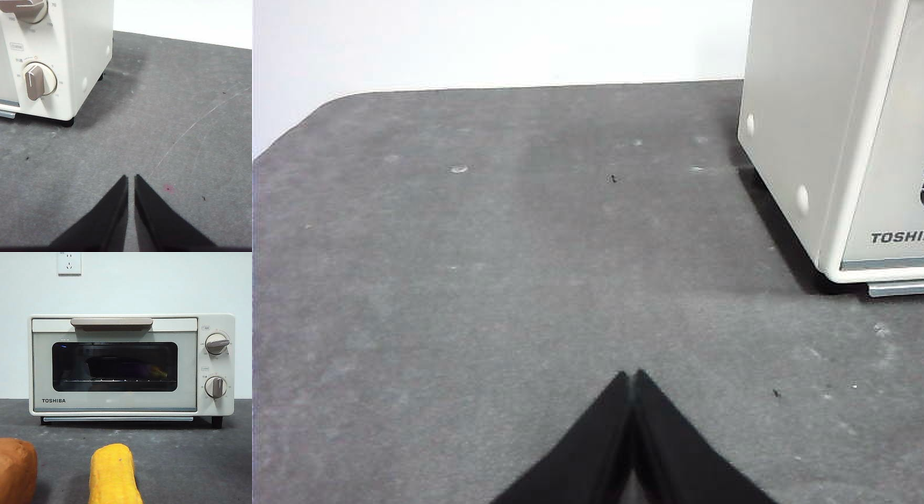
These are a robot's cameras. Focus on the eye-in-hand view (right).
### What planar nudge makes the fingers point straight at the oven at column 868, row 130 in centimetres? Roughly is fine. Answer in JSON. Positive means right and up.
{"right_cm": 11, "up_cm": 4}

### how far ahead of the gripper tips is the oven at column 868, row 130 along its axis
Answer in centimetres. Roughly is fine. Answer in JSON.
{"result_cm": 15}

